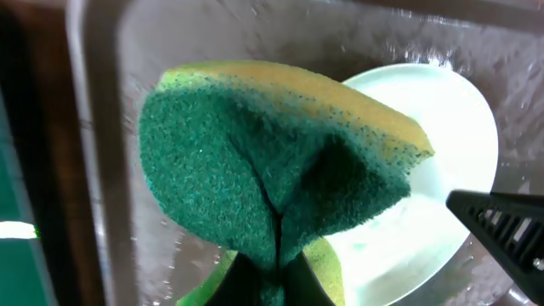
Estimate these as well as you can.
The range from the camera to the sponge at 263,161 is 7.0 cm.
The spot at 152,127 has a depth from the camera of 7.1 cm.
From the look of it, the spot at 169,276 is 18.1 cm from the camera.
Seen from the camera, the spot at 396,172 lies at a depth of 6.3 cm.
The Euclidean distance from the sponge at 263,161 to the spot at 281,78 measures 2.2 cm.
From the viewpoint, the plate at 450,153 is farther than the spot at 392,100 by approximately 3.0 cm.
As for the spot at 281,78 and the spot at 76,227, the farther away is the spot at 76,227.
